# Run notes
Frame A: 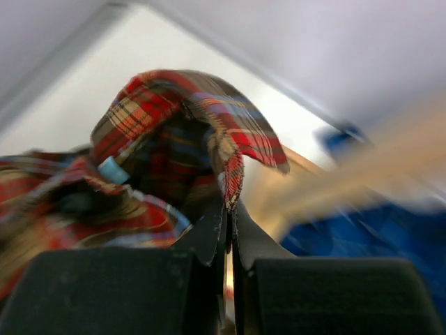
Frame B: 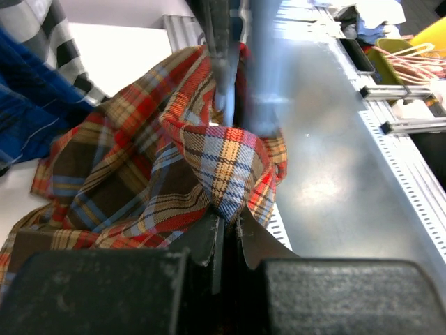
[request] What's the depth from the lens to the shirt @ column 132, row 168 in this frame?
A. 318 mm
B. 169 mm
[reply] A
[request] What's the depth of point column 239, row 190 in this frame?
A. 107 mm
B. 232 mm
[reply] A
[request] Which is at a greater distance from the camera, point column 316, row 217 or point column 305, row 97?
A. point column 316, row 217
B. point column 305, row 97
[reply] B
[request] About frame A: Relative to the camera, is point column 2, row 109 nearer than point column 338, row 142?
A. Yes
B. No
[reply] A
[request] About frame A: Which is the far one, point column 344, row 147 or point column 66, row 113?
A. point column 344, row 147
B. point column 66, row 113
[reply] A
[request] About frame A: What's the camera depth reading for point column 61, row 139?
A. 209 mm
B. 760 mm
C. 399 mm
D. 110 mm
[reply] C
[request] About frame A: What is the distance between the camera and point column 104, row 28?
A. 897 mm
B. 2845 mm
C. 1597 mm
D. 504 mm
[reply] D
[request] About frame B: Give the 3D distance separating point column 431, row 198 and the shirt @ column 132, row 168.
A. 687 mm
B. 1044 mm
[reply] A
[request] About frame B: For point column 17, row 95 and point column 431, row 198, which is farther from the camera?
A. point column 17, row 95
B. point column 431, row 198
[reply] B
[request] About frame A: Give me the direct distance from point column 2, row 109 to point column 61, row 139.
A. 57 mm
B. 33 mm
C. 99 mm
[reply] C
